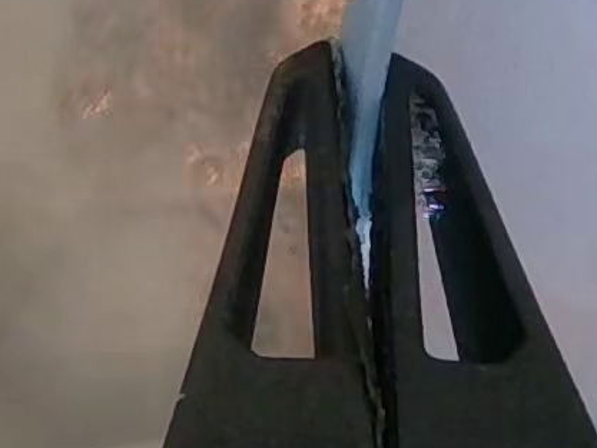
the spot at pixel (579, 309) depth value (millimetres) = 196
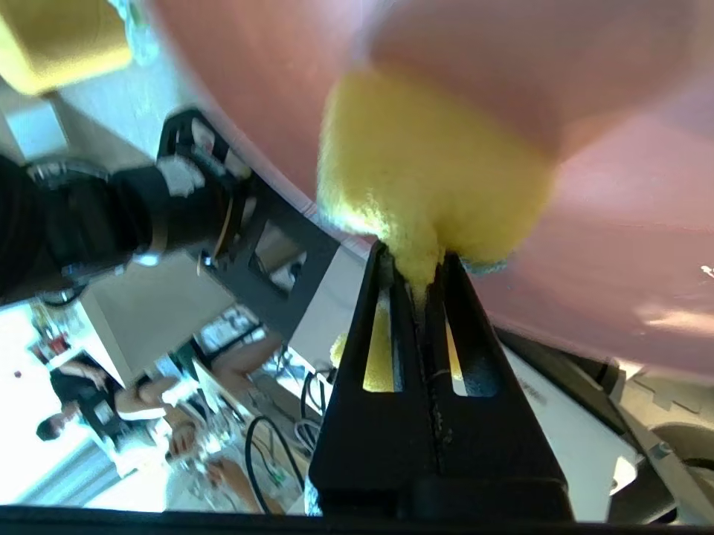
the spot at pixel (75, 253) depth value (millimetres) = 337
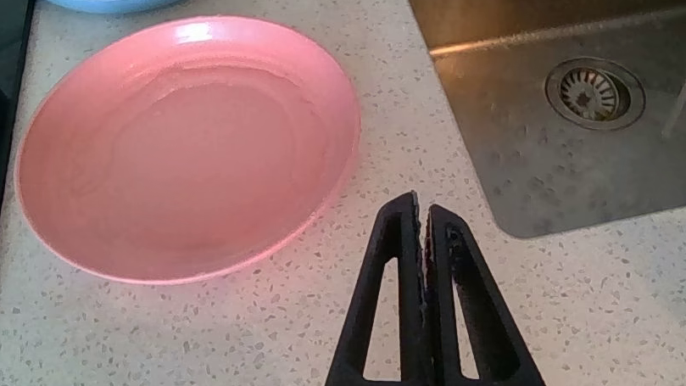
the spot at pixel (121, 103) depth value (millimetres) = 378
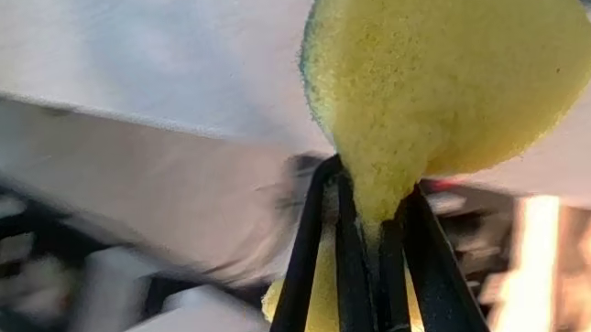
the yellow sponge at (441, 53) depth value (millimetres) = 115
